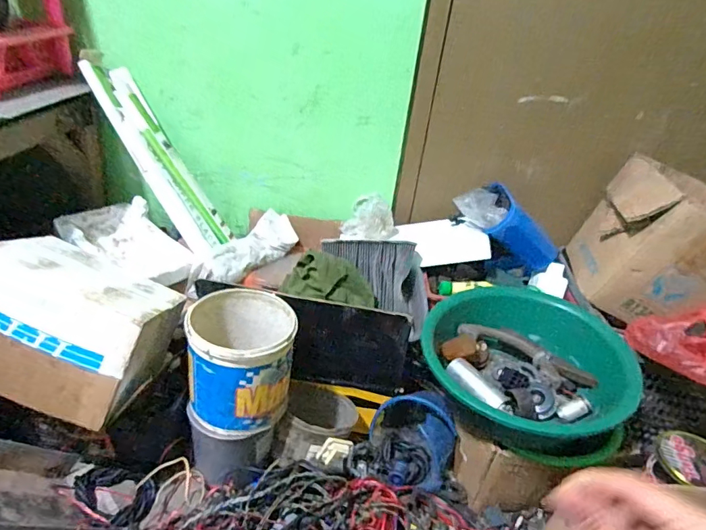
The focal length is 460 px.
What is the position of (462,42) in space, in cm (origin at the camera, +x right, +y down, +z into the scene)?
(22.7, -45.7, 98.4)

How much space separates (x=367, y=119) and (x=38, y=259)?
0.705 meters

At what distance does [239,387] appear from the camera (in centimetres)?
72.2

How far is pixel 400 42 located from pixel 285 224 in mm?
467

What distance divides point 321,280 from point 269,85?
448 mm

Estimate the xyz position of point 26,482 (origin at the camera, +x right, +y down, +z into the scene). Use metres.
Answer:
(-0.569, 0.380, 0.766)

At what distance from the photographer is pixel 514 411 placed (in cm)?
78.0

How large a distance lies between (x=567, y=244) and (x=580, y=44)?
0.447 m

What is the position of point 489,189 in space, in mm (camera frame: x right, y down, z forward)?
(305, -165, 1039)

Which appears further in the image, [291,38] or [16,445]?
[291,38]

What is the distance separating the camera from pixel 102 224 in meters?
1.036

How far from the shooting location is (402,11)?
947 mm

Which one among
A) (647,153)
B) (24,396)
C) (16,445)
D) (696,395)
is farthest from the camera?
(647,153)

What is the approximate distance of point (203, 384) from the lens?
74.0cm

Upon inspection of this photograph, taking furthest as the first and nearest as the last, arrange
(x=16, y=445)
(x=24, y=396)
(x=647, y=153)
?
(x=647, y=153) → (x=16, y=445) → (x=24, y=396)

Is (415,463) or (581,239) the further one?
(581,239)

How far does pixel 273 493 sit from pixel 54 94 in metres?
0.867

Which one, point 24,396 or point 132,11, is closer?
point 24,396

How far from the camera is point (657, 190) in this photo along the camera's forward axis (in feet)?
2.885

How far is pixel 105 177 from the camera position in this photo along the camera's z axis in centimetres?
110.3

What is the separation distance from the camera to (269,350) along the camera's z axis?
2.301 ft

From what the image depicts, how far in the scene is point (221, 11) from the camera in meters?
0.958

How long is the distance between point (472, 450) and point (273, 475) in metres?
0.390
